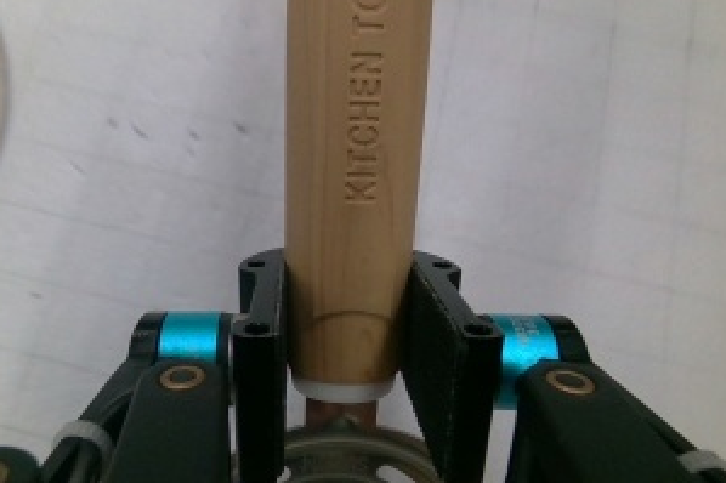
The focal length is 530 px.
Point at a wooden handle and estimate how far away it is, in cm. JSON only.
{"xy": [355, 18], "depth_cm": 8.4}
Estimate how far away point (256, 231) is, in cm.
15.0
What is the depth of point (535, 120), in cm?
15.7
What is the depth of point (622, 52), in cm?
16.2
